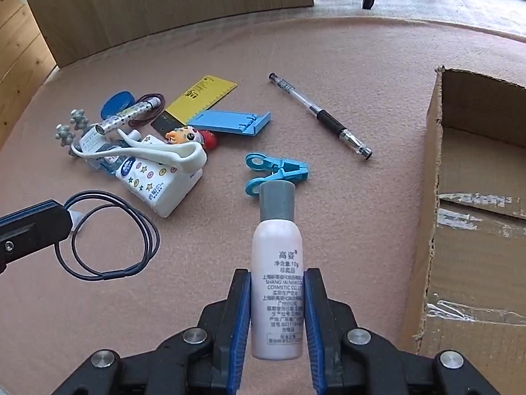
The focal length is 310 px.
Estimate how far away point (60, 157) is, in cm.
34.0
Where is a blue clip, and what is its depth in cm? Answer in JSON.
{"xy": [284, 169], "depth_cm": 24.7}
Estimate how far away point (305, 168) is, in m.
0.24
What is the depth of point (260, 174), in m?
0.26
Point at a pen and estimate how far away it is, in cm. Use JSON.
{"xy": [322, 115], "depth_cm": 26.6}
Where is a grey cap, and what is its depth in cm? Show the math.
Position in the image: (275, 196)
Opposite edges: (277, 180), (277, 219)
Size in pixels = 219 − 180 = 39 px
Actual size ≈ 1.5 cm
Distance = focal length × actual size ÷ size in pixels = 310 × 1.5 ÷ 39 = 11.9 cm
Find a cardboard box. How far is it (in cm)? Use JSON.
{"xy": [517, 169], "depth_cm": 20.5}
